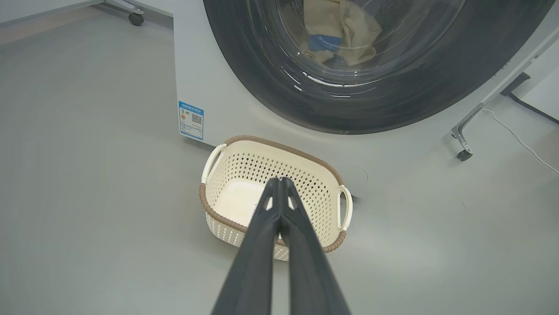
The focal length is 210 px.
How far from the camera would you say pixel x=173, y=138 is? (Unit: centimeters) Just the number. -> 62.8
Give the depth of pixel x=113, y=169 relative to the camera. (Unit: centimeters) Just the number. -> 51.4
Which has the larger distance to the camera, pixel x=282, y=47 or pixel x=67, y=146? -> pixel x=67, y=146
How far back from the lens is pixel x=291, y=28? (Unit: centimeters) Just the number. -> 40.8
Estimate the distance from the camera to pixel x=125, y=160. (Unit: centimeters) Just the number. -> 53.8
How far into the scene is pixel x=174, y=262, counting from the camera? (Unit: centimeters) Just the number. -> 42.8
What is the distance between pixel x=291, y=28 and pixel x=173, y=138, measured point to point? (Unit: centimeters) Just the number. -> 44.2
Taking depth into account, what's the distance between pixel x=125, y=160 and pixel x=67, y=146? (Unit: centimeters) Just the number. -> 14.6
